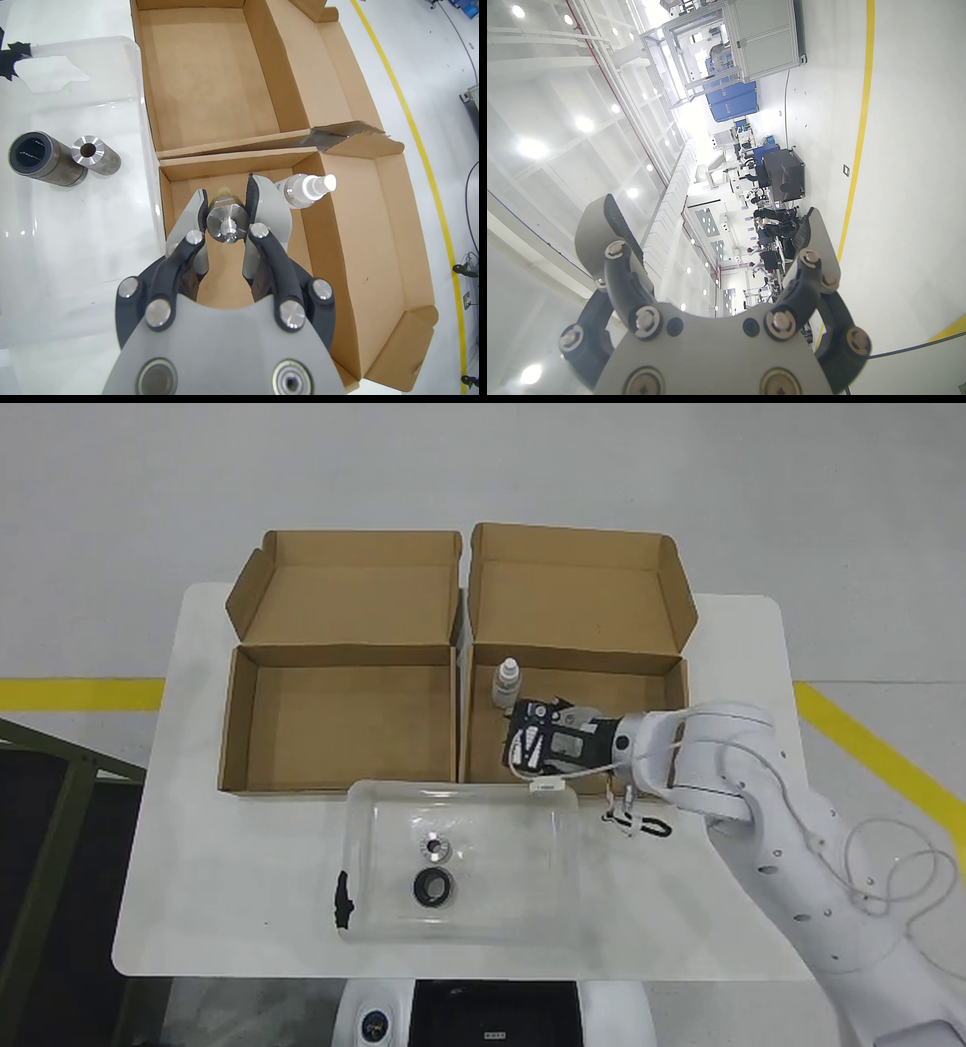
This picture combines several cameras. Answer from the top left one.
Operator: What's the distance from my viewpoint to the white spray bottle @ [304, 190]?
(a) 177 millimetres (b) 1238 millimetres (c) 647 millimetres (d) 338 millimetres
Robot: (a) 177 millimetres
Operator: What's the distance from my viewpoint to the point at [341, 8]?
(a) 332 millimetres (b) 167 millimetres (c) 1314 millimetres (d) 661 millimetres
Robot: (c) 1314 millimetres
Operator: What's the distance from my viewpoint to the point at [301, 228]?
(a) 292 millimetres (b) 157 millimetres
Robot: (a) 292 millimetres
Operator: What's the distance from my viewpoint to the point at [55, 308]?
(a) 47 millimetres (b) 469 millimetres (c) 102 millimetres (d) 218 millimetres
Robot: (d) 218 millimetres
